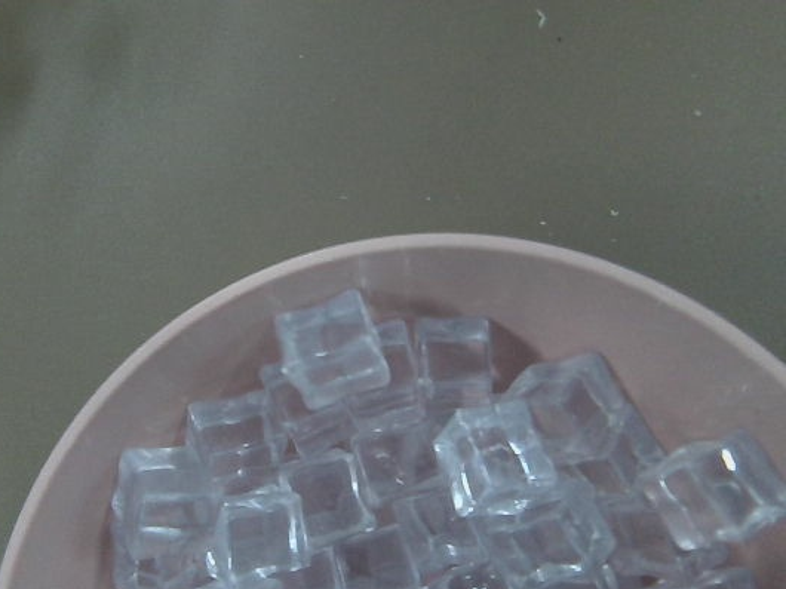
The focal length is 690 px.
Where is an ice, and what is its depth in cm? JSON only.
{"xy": [329, 341], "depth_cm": 17.5}
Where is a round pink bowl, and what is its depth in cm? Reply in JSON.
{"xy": [694, 374], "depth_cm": 15.7}
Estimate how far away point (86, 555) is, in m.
0.177
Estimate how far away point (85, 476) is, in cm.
17.0
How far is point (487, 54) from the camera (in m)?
0.272
